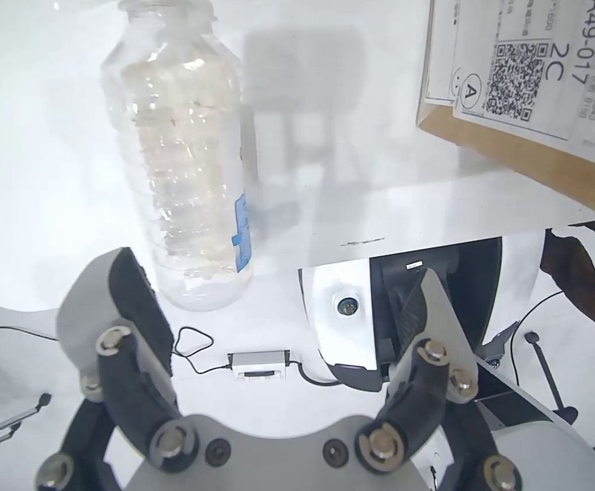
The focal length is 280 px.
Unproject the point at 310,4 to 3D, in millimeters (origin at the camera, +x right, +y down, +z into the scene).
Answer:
(7, -130, 150)

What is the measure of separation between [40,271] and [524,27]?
339mm

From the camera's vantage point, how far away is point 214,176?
142mm

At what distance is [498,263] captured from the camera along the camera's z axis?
652 millimetres

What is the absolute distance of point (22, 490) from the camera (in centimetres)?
184.0

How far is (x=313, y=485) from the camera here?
51 millimetres

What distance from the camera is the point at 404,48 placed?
0.166 meters

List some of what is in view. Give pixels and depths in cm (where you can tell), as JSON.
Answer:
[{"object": "clear plastic bottle", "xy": [180, 141]}, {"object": "box", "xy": [543, 64], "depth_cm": 9.5}]

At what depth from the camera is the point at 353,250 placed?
0.798 ft

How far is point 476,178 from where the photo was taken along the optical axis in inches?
8.58

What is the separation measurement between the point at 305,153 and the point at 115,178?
0.436 feet

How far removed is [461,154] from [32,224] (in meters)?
0.326

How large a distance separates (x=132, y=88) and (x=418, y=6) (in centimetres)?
16.0

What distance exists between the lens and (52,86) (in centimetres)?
15.0

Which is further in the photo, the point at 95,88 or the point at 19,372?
the point at 19,372

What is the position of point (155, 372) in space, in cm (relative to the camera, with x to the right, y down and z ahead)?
(-4.4, 3.9, 8.0)

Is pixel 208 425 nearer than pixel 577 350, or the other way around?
pixel 208 425

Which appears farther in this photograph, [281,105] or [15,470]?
[15,470]
